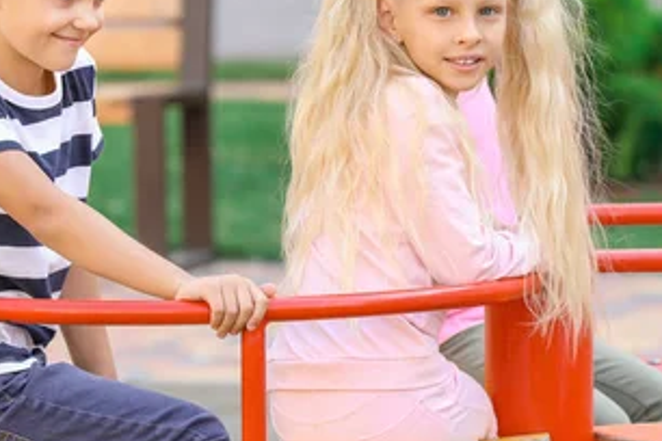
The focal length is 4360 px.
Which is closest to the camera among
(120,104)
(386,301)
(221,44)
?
(386,301)

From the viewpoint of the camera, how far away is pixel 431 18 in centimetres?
642

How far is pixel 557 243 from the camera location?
628 centimetres

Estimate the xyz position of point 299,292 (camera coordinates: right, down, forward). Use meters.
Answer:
(-0.05, 0.10, 6.31)

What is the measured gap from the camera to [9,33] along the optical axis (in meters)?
6.26

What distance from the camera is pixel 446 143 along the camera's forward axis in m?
6.31

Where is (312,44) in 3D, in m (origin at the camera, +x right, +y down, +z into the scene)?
(-0.03, -0.26, 6.46)

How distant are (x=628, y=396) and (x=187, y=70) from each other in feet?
26.4

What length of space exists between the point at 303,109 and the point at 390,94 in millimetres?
147

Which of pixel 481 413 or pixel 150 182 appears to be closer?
pixel 481 413

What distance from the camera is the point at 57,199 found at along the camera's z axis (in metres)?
6.04

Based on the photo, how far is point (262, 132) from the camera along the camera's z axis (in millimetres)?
21256

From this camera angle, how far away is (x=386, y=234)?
20.6ft

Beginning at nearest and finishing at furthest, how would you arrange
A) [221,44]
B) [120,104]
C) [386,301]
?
1. [386,301]
2. [120,104]
3. [221,44]

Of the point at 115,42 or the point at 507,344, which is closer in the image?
the point at 507,344

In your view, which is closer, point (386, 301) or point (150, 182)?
point (386, 301)

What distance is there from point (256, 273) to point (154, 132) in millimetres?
621

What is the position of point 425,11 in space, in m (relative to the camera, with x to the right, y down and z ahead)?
(0.14, -0.31, 6.42)

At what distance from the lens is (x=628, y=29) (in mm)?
17888

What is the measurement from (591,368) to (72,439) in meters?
0.87

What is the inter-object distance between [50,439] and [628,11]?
12.5 m

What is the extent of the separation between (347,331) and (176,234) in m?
10.4

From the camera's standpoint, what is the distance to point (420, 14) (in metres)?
6.41
